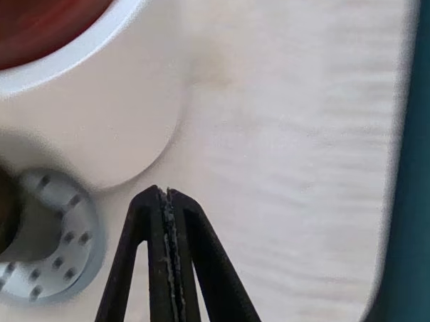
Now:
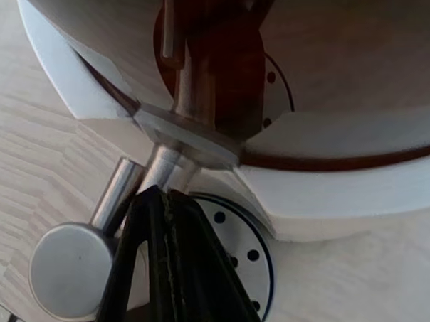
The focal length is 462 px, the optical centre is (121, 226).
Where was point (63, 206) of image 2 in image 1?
out of view
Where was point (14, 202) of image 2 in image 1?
out of view
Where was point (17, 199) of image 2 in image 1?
out of view
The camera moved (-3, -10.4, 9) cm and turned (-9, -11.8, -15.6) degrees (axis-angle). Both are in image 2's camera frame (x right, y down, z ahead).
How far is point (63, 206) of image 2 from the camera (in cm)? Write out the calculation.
Match in image 1: out of view, so can't triangulate
Depth ≈ 40.2 cm
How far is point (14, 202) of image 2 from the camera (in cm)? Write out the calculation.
Match in image 1: out of view, so can't triangulate
Depth ≈ 42.1 cm
